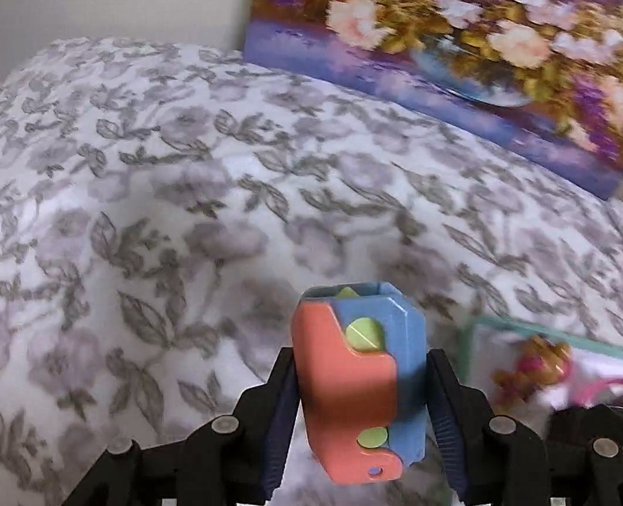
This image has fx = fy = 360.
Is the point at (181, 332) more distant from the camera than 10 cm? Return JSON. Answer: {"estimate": true}
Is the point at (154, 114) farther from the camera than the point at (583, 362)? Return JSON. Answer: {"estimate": true}
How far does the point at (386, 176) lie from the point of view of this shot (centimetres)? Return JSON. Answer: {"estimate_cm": 34}
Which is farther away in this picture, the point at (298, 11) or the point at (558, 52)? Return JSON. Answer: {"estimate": "point at (298, 11)"}
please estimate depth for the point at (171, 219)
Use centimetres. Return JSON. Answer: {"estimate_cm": 30}
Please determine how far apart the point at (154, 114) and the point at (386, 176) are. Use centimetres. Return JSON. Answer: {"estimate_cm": 28}
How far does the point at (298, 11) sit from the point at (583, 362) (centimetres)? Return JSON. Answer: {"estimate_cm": 53}
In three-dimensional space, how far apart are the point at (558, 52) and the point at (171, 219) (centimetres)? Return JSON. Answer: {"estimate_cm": 47}
